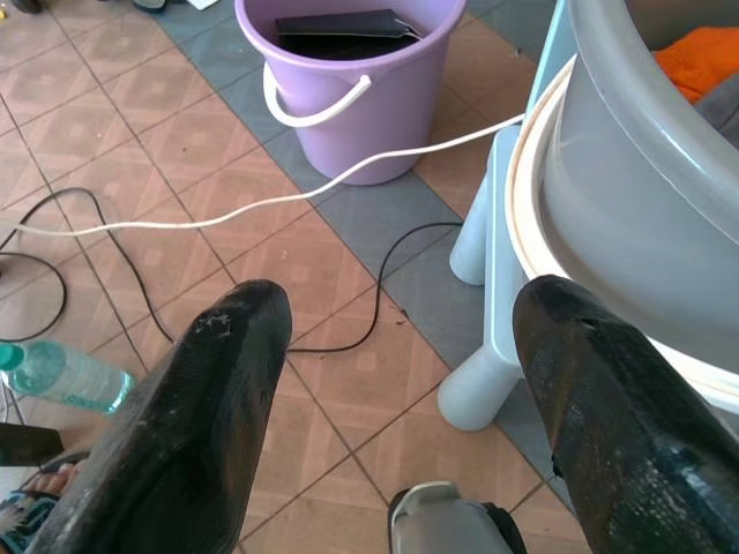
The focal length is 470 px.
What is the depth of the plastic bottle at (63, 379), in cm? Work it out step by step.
Actual span ≈ 6.9 cm
Edge pixels: (58, 402), (71, 348)
Span in pixels = sqrt((71 - 58)^2 + (402 - 348)^2) = 56 px
Depth = focal length * actual span / span in pixels = 470 * 6.9 / 56 = 57.9 cm
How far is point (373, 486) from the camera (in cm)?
64.6
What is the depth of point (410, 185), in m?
0.852
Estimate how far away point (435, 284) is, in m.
0.769
